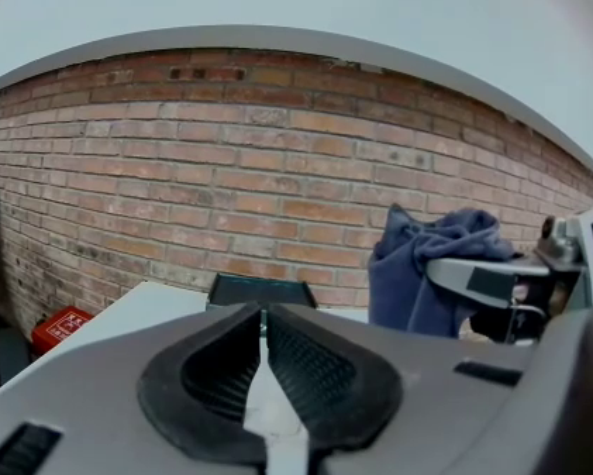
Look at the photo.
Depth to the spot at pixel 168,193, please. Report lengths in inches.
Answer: roughly 20.2 inches
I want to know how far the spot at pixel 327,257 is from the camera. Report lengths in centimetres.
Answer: roughly 59.6 centimetres
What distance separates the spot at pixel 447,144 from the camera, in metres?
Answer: roughly 0.557 metres
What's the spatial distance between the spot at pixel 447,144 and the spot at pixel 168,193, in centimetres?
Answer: roughly 84.2 centimetres
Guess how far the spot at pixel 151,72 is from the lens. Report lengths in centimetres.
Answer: roughly 41.6 centimetres
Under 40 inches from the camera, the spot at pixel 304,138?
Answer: yes
